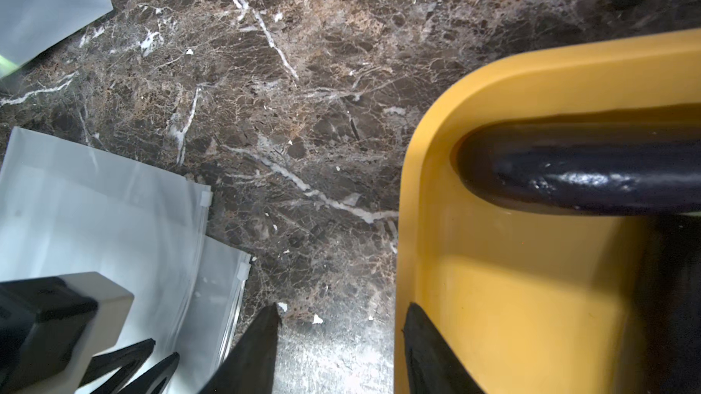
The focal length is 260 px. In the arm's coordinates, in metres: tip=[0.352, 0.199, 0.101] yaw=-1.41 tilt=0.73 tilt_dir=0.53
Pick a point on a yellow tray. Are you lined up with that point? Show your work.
Yellow tray: pixel (423, 156)
Where the gripper would land, going straight down: (376, 277)
Gap right in the image: about 0.034 m
Gap up in the image: about 0.058 m
Image right, in the arm's axes = (cos(yaw), sin(yaw)) = (cos(-1.41), sin(-1.41)) = (0.160, -0.987)
Image up, in the arm's axes = (-sin(yaw), cos(yaw)) = (0.987, 0.160)
Move = gap right * image right + gap up * image up = 0.034 * (0.160, -0.987) + 0.058 * (0.987, 0.160) = (0.063, -0.024) m
New position = tip + move = (0.352, 0.199) + (0.063, -0.024) = (0.415, 0.175) m
Distance to move = sqrt(0.063^2 + (-0.024)^2) = 0.067 m
Lined up (within 0.02 m)? 0.067 >= 0.02, so no
